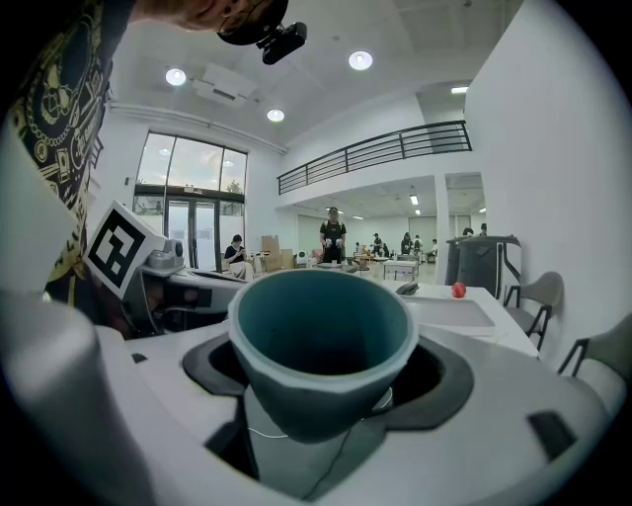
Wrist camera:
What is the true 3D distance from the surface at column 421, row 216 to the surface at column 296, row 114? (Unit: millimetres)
about 6060 mm

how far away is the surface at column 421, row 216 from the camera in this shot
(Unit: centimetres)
about 545.7 cm

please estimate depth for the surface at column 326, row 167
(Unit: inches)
about 162.4 in

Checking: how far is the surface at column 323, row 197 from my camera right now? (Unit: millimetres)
about 4515 mm

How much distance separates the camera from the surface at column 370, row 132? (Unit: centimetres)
about 327.9 cm

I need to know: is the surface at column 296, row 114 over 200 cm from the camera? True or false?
true

